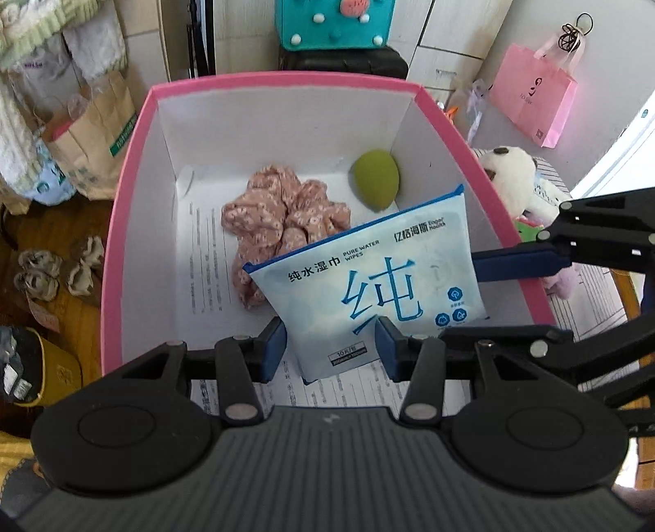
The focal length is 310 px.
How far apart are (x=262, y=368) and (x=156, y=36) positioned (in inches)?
42.68

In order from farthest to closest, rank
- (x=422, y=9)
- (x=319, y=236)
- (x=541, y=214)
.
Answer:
(x=422, y=9) > (x=541, y=214) > (x=319, y=236)

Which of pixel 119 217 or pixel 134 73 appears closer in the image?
pixel 119 217

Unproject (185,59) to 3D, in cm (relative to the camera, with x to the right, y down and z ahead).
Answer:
(-54.6, -73.4, 89.2)

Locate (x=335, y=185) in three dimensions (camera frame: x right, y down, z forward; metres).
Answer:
(0.005, -0.061, 0.275)

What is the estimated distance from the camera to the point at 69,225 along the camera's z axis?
0.856 m

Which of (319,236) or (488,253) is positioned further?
(319,236)

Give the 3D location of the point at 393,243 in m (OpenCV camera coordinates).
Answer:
(0.031, -0.004, 0.146)

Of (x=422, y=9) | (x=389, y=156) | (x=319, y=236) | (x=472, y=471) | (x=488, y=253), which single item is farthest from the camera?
(x=422, y=9)

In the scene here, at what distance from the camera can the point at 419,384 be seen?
72 millimetres

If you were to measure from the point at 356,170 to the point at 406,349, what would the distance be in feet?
0.620

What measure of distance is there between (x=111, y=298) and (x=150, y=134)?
116 millimetres

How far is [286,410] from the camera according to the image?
0.191 ft

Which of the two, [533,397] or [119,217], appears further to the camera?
[119,217]

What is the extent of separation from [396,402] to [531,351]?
0.127m

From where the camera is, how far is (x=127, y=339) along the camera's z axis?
0.105 m

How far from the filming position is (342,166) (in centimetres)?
27.4

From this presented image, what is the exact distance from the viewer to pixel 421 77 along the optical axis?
1017 mm

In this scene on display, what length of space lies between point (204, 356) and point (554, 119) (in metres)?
1.023

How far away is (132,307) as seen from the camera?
117 millimetres

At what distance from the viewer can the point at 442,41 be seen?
34.04 inches

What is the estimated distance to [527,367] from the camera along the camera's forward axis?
2.90 inches

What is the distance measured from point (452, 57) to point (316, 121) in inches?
42.51
